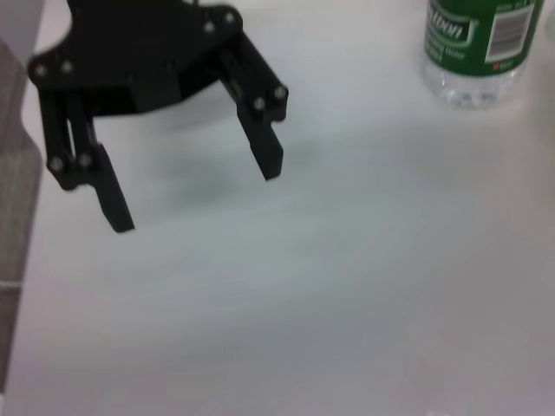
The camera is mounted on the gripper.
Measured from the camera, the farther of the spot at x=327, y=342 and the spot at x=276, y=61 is the spot at x=276, y=61.
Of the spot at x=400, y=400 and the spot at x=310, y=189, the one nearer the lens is the spot at x=400, y=400.
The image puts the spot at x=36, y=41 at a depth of 41.5 centimetres.
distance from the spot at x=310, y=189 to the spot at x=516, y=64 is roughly 12.9 centimetres
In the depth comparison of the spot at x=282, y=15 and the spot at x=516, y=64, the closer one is the spot at x=516, y=64.
